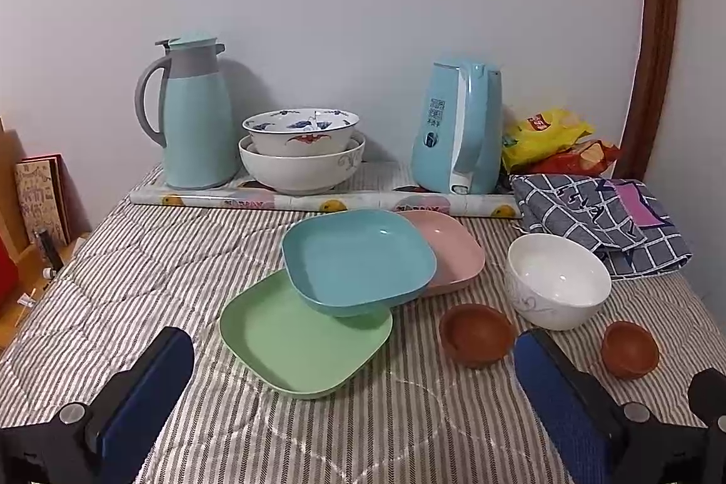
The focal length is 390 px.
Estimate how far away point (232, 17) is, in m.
0.57
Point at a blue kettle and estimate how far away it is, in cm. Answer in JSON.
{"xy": [456, 146], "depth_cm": 52.7}
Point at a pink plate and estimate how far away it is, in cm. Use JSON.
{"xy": [460, 256], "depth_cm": 45.3}
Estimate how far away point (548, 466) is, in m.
0.23
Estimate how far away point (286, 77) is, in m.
0.63
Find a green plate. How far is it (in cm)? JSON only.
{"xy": [304, 352], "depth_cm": 33.8}
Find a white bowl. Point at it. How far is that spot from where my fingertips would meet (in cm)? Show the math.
Where the fingertips would meet: at (354, 321), depth ≈ 13.1 cm
White bowl: at (286, 174), depth ≈ 51.5 cm
Forward = object depth − fingertip depth = 51.5 − 13.1 = 38.4 cm
Right of the fingertips ≈ -9.3 cm
Down from the fingertips ≈ -9.9 cm
Straight-line distance = √(forward² + right² + down²) = √(38.4² + (-9.3)² + (-9.9)²) = 40.7 cm
